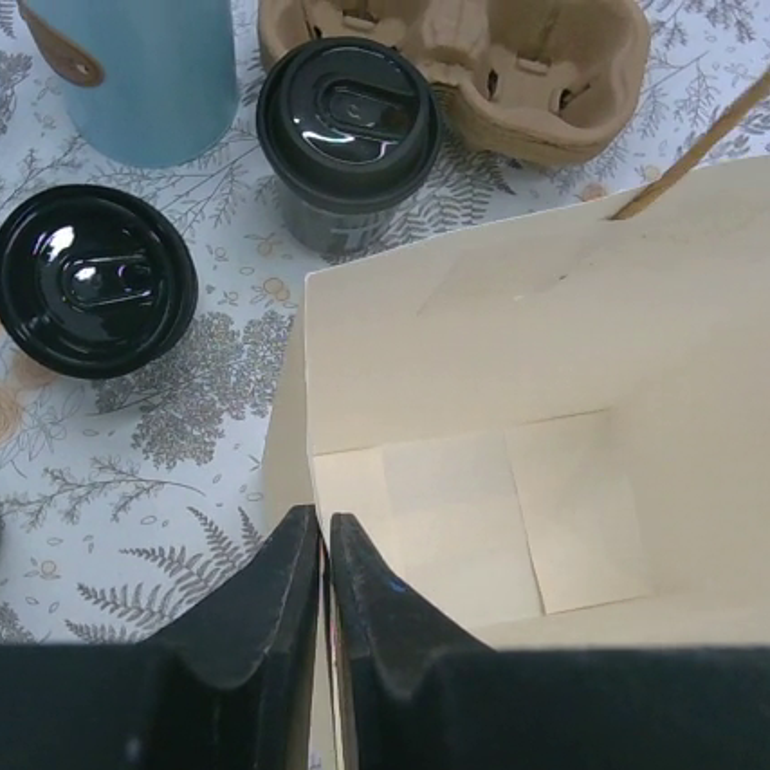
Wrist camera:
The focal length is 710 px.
Question: If the image is read out row by row starting from the top, is the blue cup reached before the lid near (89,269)?
Answer: yes

Question: Cutting away the image from the bottom up, is the lid gone before the blue cup?
Answer: yes

Question: If something struck the lid on its left as seen in the photo, would the lid move toward the middle or the edge of the frame?
Answer: the middle

